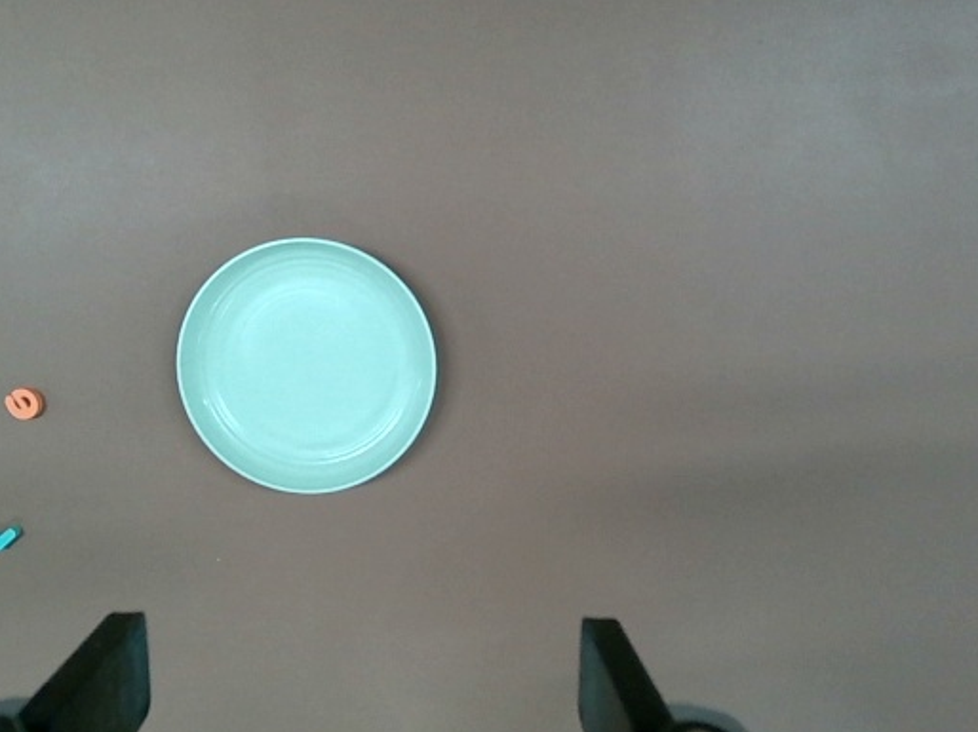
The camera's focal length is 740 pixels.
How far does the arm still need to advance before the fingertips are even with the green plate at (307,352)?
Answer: about 422 mm
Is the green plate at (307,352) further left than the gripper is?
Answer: yes
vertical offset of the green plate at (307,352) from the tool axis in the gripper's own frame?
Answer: up 22 mm
